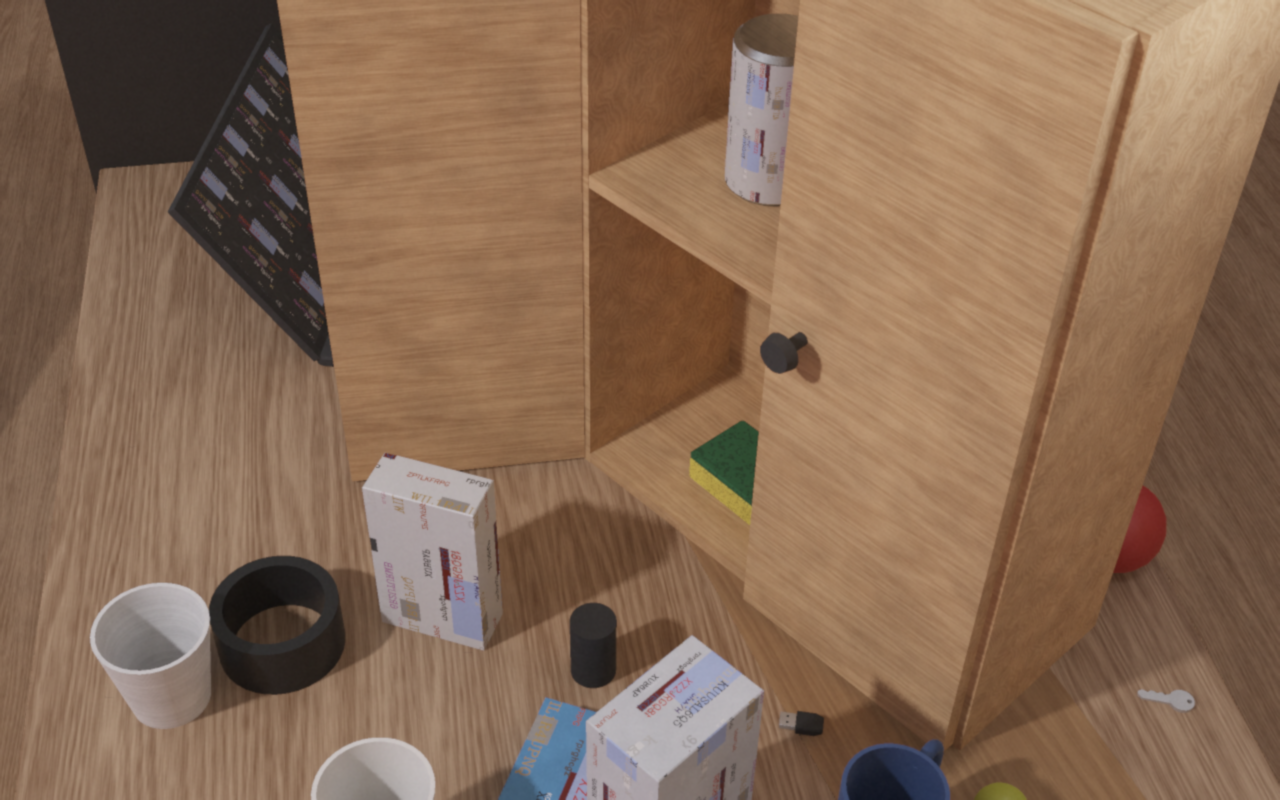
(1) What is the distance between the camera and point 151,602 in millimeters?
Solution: 1154 mm
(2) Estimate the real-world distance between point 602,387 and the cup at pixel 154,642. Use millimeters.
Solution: 406 mm
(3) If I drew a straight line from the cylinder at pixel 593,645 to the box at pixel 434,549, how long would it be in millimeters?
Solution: 135 mm
